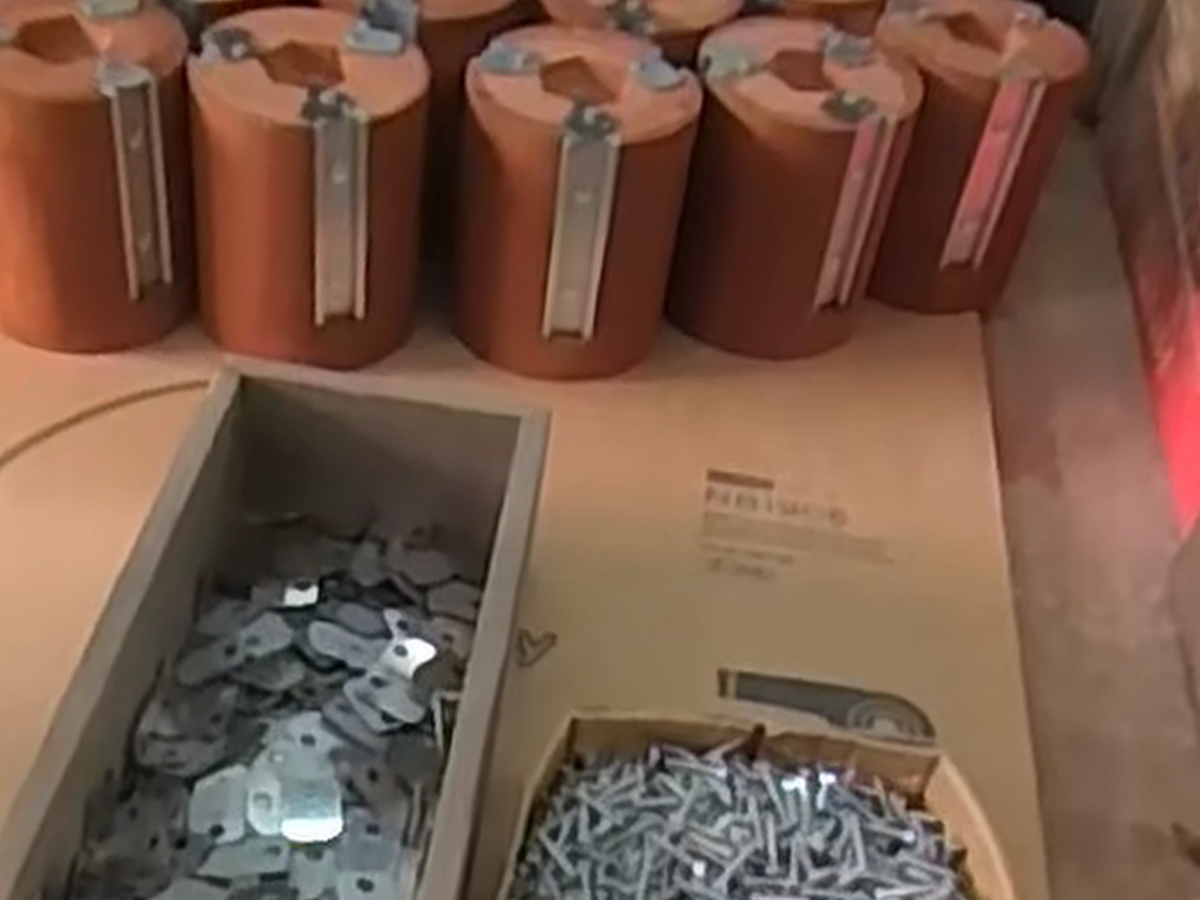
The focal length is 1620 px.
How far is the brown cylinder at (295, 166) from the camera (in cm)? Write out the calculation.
Edges: (308, 7), (308, 365)
Real span: about 12.6 cm
Apparent span = 365 - 7 = 358 px
Depth = focal length * real span / apparent span = 1620 * 12.6 / 358 = 57.0 cm
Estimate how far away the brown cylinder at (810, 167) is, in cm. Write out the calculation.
Edges: (825, 21), (726, 350)
Real span: about 12.8 cm
Apparent span = sqrt((825 - 726)^2 + (350 - 21)^2) = 344 px
Depth = focal length * real span / apparent span = 1620 * 12.8 / 344 = 60.3 cm
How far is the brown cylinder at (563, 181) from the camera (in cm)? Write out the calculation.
Edges: (577, 25), (577, 381)
Real span: about 12.8 cm
Apparent span = 381 - 25 = 356 px
Depth = focal length * real span / apparent span = 1620 * 12.8 / 356 = 58.2 cm
